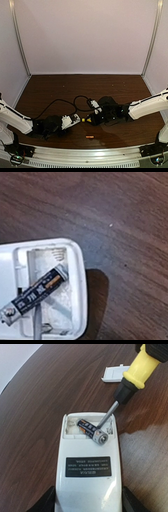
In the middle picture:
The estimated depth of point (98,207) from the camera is 188 mm.
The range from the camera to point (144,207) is 176 mm.
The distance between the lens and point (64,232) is 189 mm.
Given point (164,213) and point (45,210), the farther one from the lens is point (45,210).
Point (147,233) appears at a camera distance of 169 mm.
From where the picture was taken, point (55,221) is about 194 mm away.
